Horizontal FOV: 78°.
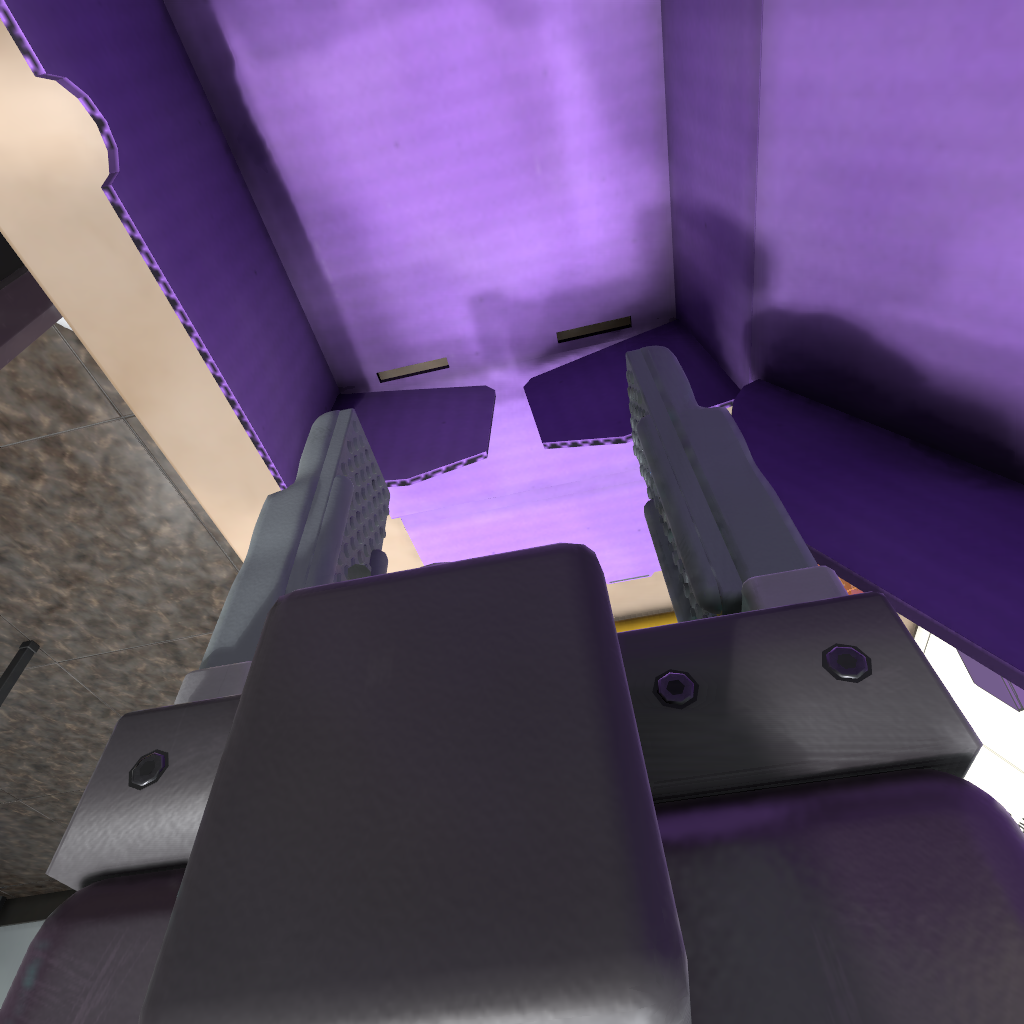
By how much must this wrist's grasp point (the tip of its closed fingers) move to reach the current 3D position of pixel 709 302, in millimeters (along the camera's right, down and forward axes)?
(67, -47, 46)

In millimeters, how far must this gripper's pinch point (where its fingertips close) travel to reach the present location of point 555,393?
81

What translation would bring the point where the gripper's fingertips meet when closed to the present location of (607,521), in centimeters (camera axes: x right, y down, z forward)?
(5.0, 2.6, 15.1)

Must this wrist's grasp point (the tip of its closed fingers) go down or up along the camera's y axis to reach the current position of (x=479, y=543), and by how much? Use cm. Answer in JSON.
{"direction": "down", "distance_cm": 3.7}

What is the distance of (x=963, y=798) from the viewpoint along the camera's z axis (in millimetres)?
54

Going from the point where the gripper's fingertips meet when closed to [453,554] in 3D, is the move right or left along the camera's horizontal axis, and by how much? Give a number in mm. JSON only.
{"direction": "left", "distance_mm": 26}

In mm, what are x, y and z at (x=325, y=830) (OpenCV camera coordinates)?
(-12, 21, 41)

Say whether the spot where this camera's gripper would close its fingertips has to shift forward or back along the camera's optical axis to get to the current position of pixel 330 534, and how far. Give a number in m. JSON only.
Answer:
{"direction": "back", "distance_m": 0.040}

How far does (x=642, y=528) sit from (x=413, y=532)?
112mm

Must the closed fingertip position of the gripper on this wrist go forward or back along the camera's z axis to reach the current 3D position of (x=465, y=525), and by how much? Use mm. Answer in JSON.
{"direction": "forward", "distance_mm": 149}

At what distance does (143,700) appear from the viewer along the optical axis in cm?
174.9

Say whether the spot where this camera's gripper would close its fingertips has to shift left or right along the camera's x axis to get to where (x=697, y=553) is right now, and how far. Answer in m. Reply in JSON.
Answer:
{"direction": "right", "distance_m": 0.031}

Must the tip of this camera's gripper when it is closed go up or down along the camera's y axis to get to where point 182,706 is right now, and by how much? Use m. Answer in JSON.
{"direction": "down", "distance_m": 0.045}

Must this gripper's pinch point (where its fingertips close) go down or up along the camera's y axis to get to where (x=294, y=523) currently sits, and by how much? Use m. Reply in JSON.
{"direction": "down", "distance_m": 0.023}

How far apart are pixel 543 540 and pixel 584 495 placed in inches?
1.32

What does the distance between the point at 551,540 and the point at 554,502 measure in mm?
24

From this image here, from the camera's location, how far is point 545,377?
0.243 meters

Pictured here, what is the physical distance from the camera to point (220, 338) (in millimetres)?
181

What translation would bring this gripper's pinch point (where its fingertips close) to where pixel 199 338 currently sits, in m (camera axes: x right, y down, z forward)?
(-0.082, -0.027, 0.016)

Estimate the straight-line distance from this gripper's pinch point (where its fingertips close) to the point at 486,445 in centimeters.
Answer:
6.1
